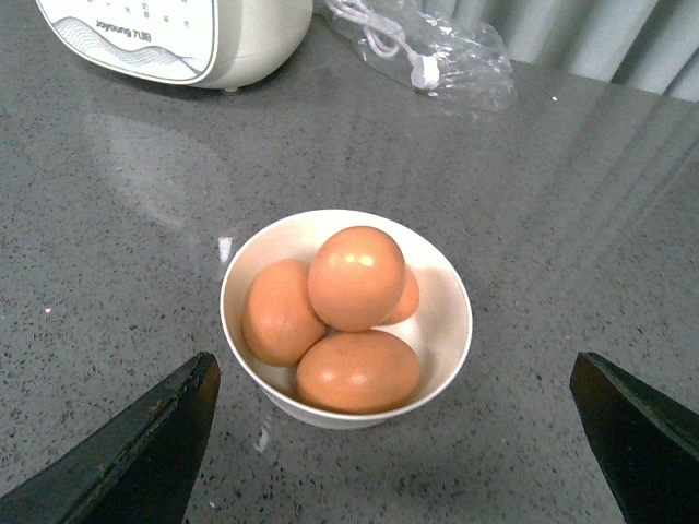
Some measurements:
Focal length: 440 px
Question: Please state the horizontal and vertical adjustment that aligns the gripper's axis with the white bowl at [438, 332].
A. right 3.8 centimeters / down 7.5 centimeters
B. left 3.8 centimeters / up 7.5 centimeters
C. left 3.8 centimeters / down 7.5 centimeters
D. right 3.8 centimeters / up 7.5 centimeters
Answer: A

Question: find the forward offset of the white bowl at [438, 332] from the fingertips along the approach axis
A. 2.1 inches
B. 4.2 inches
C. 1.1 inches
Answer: B

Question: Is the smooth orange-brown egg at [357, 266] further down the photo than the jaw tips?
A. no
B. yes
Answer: A

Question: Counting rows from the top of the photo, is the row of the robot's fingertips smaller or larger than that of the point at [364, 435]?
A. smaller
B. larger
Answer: A

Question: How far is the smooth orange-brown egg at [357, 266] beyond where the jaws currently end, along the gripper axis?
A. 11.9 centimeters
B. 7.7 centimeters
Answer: B

